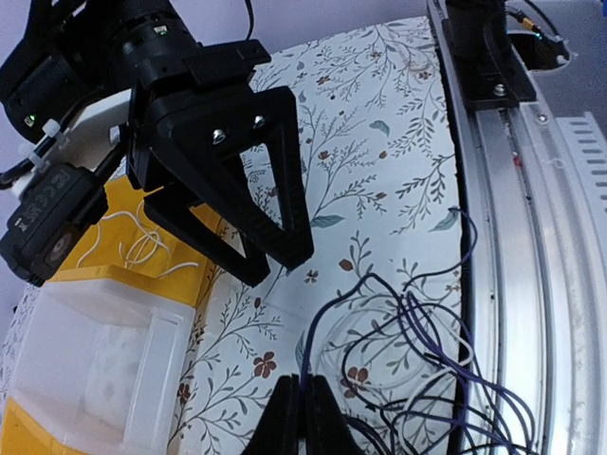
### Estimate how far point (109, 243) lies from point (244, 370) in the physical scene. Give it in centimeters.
22.9cm

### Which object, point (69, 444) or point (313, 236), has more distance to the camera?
point (313, 236)

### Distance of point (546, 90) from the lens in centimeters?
21.9cm

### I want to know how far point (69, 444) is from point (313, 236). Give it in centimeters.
22.7cm

